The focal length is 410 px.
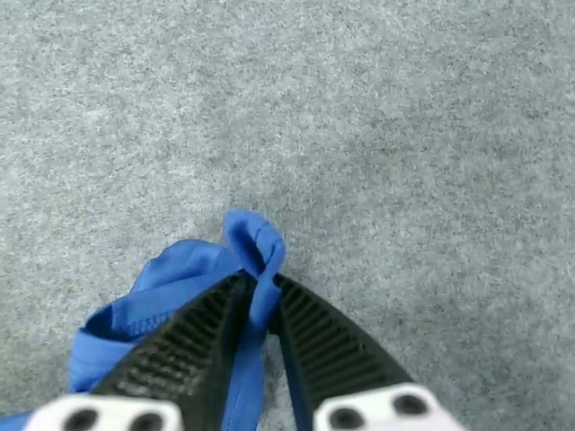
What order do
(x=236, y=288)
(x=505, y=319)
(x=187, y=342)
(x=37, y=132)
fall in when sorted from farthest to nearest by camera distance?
(x=37, y=132) > (x=505, y=319) > (x=236, y=288) > (x=187, y=342)

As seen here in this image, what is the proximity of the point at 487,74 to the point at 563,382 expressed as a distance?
176 mm

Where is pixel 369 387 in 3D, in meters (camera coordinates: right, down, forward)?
(0.018, 0.036, 0.083)

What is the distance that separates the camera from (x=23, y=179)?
0.892 ft

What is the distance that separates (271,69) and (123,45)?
0.10 m

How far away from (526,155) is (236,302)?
0.20 m

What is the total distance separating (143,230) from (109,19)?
0.14m

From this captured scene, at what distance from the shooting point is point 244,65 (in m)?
0.26

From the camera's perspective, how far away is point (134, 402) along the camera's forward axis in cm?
7.6

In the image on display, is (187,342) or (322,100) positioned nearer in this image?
(187,342)

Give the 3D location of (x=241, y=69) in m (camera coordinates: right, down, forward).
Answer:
(-0.026, -0.089, 0.257)

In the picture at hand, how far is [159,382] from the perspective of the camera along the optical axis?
0.08 metres

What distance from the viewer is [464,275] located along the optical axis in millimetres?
230

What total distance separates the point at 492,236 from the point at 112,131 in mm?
240

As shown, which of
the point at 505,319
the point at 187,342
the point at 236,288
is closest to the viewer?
the point at 187,342

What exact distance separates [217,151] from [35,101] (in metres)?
0.13

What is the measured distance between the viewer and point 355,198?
242mm

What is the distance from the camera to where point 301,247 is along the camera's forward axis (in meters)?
0.24

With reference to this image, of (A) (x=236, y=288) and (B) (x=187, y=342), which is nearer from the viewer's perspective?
(B) (x=187, y=342)

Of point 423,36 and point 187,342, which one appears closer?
point 187,342

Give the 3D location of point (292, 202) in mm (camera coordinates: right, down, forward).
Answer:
(6, -5, 247)

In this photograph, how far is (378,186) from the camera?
240mm

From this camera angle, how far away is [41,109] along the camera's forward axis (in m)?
0.27
